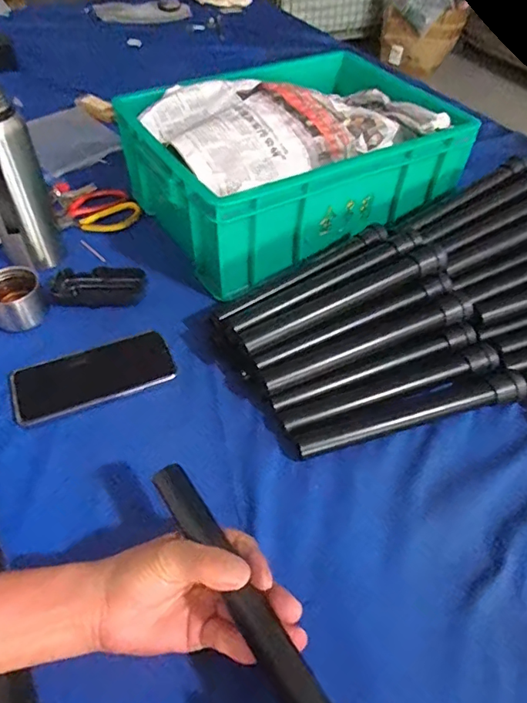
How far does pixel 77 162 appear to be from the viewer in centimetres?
83.8

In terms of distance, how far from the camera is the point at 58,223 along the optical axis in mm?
712

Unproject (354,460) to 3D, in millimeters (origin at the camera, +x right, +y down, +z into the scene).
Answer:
(87, 103, 472)

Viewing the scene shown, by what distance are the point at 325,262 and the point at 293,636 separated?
1.312 ft

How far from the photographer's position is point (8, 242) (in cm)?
61.3

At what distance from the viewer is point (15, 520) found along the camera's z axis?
0.435 m

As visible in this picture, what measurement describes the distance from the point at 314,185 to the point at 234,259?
0.123 metres

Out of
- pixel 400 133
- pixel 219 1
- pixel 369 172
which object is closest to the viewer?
pixel 369 172

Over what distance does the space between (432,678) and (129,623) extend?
8.68 inches

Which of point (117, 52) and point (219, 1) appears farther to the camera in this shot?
point (219, 1)

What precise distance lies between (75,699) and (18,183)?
51.4 centimetres

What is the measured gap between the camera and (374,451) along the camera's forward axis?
0.480 metres

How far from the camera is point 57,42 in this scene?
116.9 centimetres

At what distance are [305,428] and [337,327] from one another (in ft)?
0.393

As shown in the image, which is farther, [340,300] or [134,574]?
[340,300]

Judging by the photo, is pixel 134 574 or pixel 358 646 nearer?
pixel 134 574

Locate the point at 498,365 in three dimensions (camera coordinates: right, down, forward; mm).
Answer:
(248, 15, 525)

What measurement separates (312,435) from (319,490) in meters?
0.054

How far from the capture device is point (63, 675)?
347 millimetres

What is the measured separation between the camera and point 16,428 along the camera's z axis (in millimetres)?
488

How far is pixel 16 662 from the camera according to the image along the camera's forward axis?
1.109ft

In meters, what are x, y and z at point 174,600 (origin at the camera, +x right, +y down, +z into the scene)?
(-0.064, 0.178, 0.357)

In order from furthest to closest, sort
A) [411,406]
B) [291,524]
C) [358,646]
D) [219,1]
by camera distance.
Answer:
[219,1]
[411,406]
[291,524]
[358,646]
